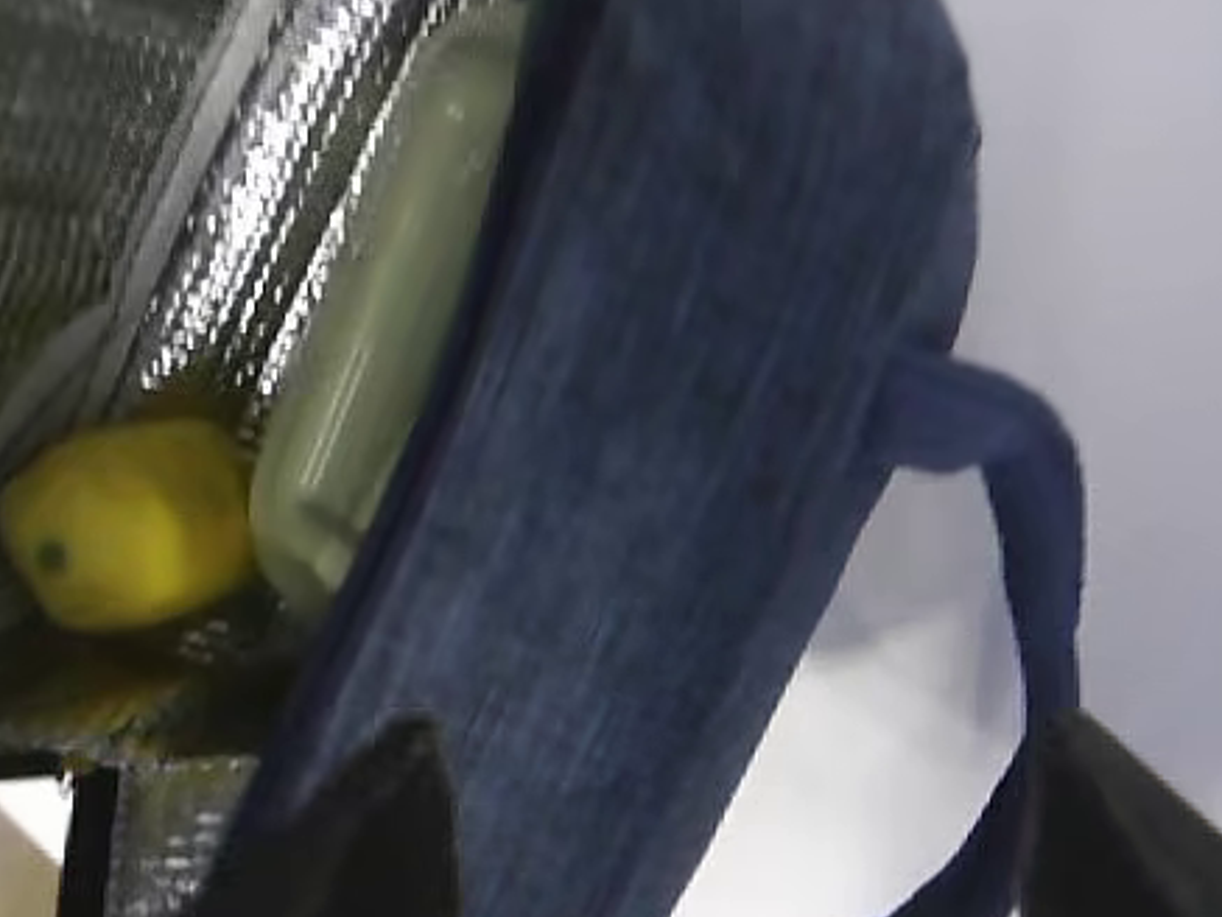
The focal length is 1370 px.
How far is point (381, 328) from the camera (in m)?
0.260
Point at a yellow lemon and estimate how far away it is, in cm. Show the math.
Location: (116, 521)
Edges: (107, 426), (156, 624)
Size in the image = sqrt((156 - 107)**2 + (624 - 426)**2) = 204 px
Real size ~ 4.4 cm
Distance = focal length * real size / size in the image = 1370 * 4.4 / 204 = 29.5 cm
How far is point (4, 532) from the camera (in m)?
0.291
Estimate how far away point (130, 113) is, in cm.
29.6
